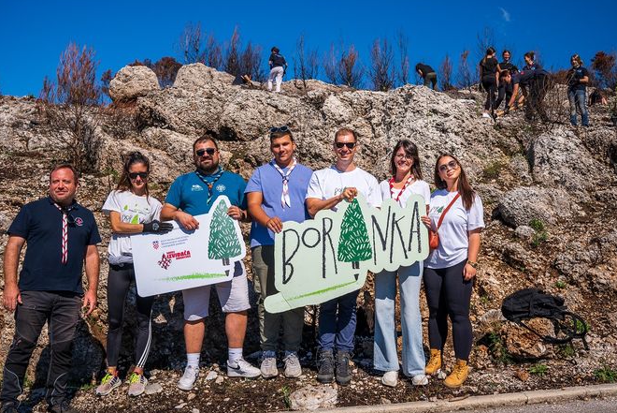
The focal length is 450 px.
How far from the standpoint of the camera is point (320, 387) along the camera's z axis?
14.3ft

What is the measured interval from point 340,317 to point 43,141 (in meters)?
9.21

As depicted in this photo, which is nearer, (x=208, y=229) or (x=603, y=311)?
(x=208, y=229)

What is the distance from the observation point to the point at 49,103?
9.92m

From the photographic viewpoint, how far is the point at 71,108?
390 inches

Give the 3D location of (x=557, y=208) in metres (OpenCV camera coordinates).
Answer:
(4.25, 0.03, 7.47)

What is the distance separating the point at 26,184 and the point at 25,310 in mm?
5084

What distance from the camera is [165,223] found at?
14.3ft

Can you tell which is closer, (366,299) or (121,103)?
(366,299)

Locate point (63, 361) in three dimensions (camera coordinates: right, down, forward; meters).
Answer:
(-2.17, 1.37, 4.10)

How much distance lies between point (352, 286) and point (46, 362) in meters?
3.38

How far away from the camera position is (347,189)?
13.7ft

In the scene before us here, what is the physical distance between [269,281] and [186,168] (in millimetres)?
4808

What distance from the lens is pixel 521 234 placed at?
22.7 feet

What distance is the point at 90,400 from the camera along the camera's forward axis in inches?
173

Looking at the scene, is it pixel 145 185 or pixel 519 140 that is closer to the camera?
pixel 145 185

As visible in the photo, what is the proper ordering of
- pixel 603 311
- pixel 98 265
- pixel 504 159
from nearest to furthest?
1. pixel 98 265
2. pixel 603 311
3. pixel 504 159

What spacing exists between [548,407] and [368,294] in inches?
99.2

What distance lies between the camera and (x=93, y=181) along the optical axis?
27.5 ft

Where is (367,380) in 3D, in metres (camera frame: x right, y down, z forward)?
(0.60, 1.73, 4.50)

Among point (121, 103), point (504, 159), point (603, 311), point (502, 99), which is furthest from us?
point (121, 103)

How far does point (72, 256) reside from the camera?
408 centimetres

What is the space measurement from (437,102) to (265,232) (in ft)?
21.2
